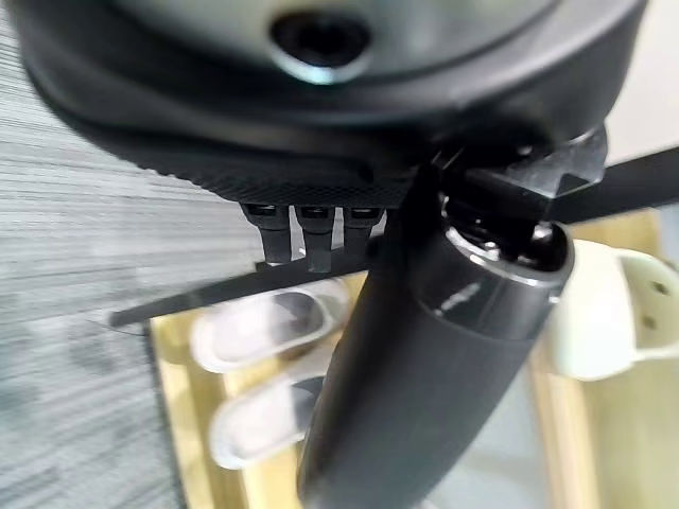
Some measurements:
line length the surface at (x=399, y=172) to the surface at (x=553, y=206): 12.5 centimeters.
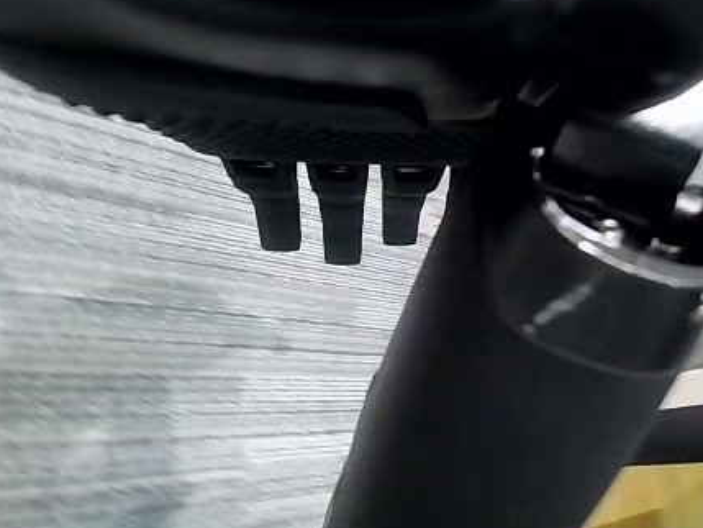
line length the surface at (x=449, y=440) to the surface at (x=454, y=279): 2.1 centimeters.
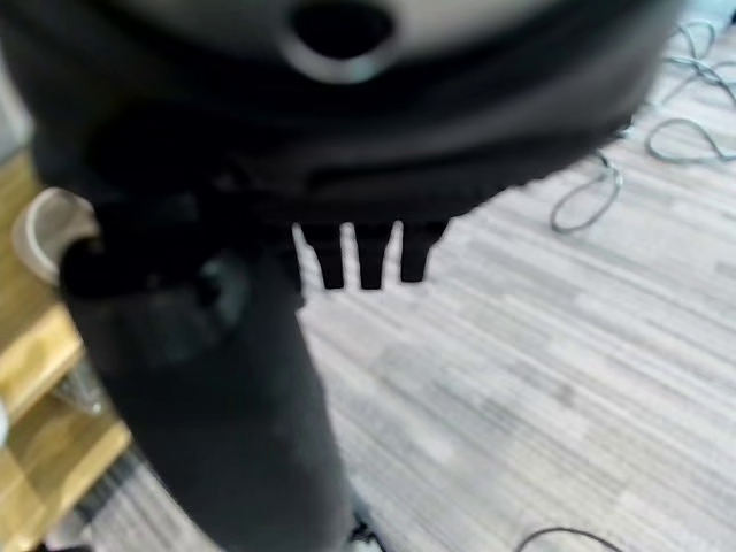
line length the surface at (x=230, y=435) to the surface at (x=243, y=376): 1.5 centimeters.
